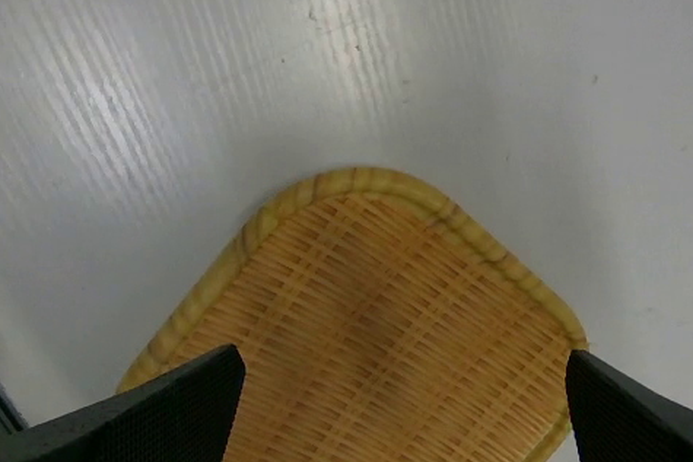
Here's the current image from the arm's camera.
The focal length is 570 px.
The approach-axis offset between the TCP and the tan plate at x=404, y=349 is 7.2 cm.
